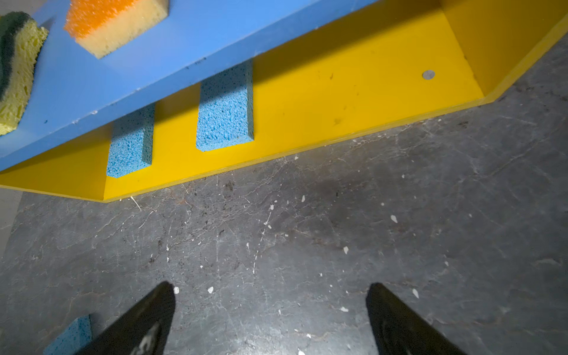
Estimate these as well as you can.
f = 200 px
Lateral offset direction of the thin light-blue rectangular sponge seen at <75, 337> relative to the TCP: left or right? Answer: Left
does the blue board seen at <87, 90> fall within 40 cm of gripper tips
Reply YES or NO. Answer: YES
What planar nudge makes the fingers point straight at the blue sponge seen at <225, 101>? Answer: Left by 6.3 cm / up by 5.6 cm
